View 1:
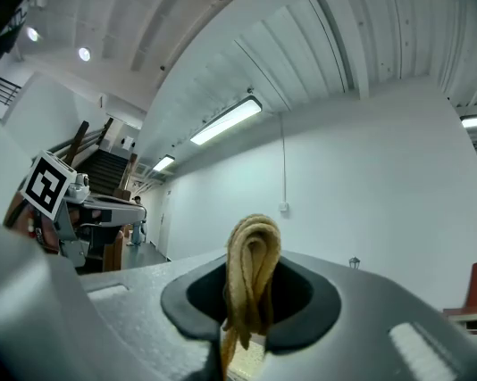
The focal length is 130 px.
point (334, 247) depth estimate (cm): 87
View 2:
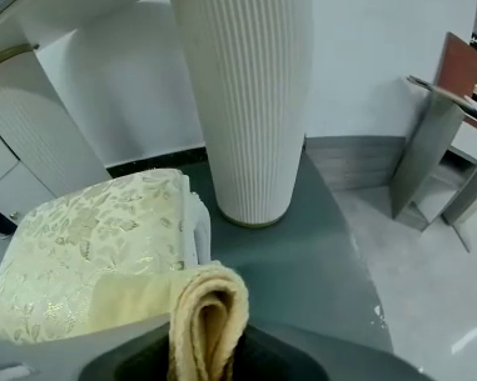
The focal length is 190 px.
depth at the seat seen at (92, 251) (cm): 16
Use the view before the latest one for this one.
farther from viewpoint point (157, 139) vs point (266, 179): point (157, 139)
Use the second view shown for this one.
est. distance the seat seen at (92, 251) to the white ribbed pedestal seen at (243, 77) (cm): 36
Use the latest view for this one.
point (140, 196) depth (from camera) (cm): 21
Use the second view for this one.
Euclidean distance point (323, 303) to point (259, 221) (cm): 32
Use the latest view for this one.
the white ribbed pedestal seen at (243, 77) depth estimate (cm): 33
